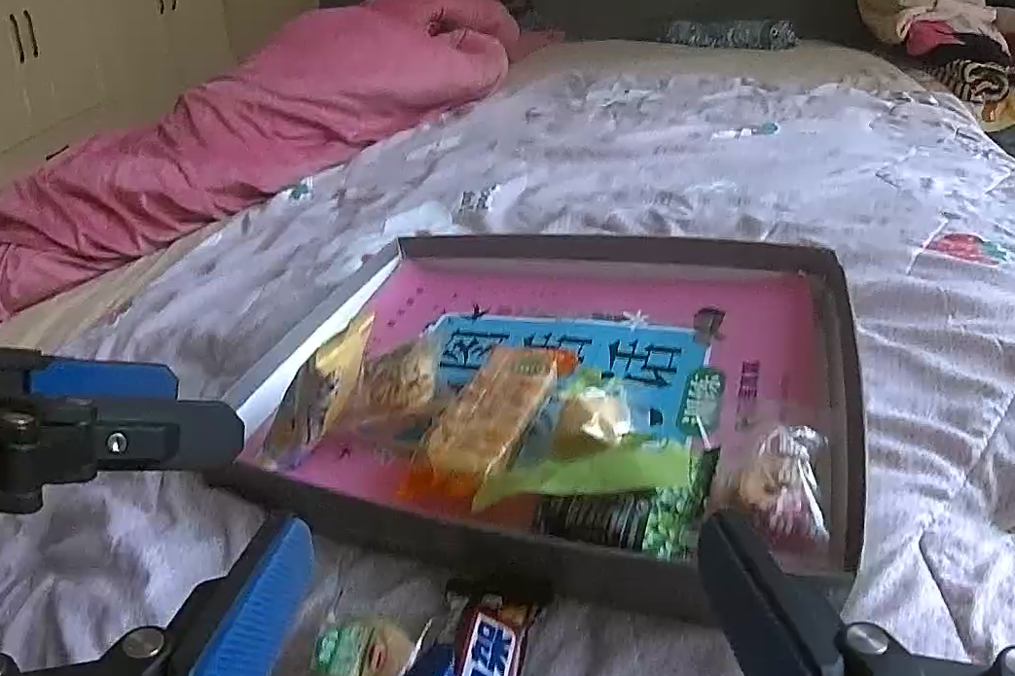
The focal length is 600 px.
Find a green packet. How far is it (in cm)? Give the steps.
Pixel: (632, 466)
Opposite edges: (484, 482), (696, 458)
Span in pixels = √((696 - 484)² + (482 - 458)²) = 213 px
Actual span ≈ 7.7 cm
Distance = focal length × actual span / span in pixels = 600 × 7.7 / 213 = 21.7 cm
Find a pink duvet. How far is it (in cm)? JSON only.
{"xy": [340, 80], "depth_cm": 76.8}
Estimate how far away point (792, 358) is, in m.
0.277
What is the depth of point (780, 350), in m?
0.286
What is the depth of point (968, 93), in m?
1.022
